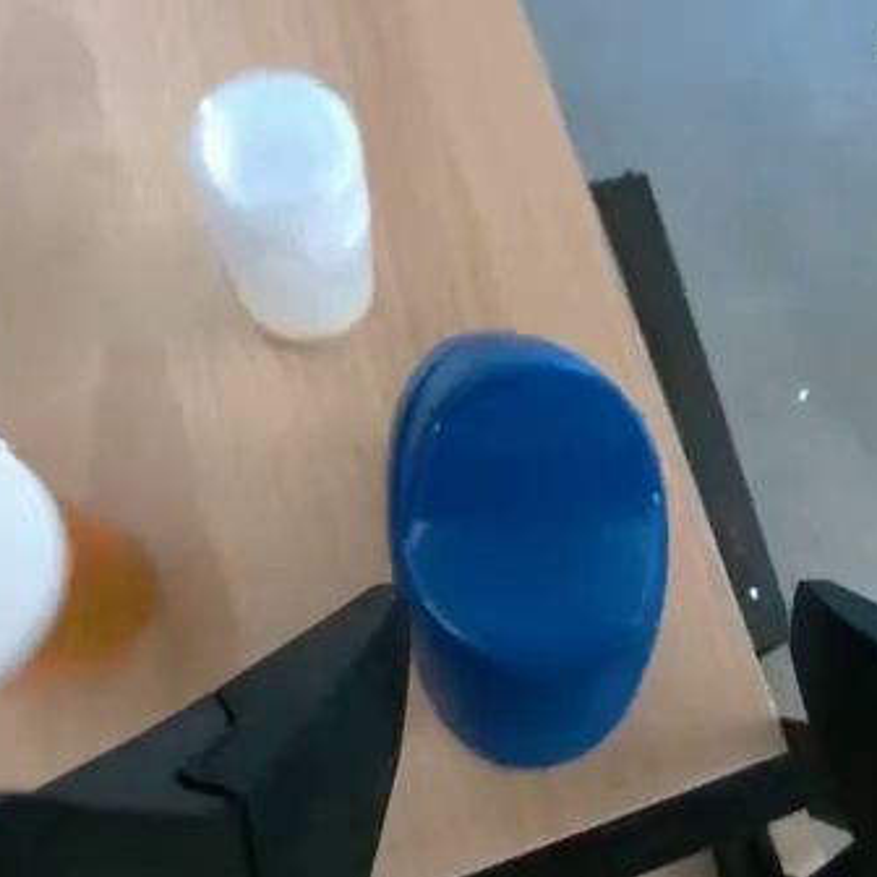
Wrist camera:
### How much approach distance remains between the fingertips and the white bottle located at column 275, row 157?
67mm more.

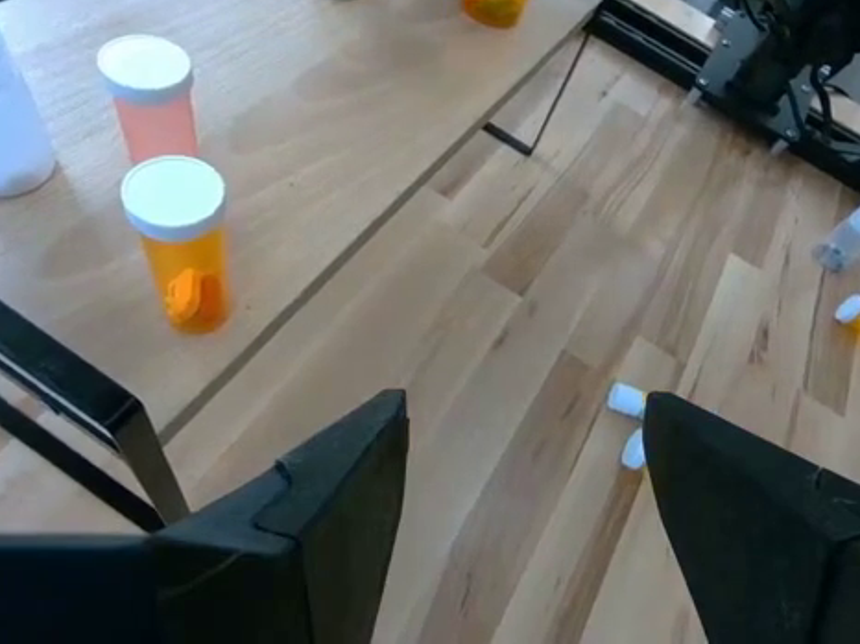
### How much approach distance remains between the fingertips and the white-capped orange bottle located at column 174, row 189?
69mm more.

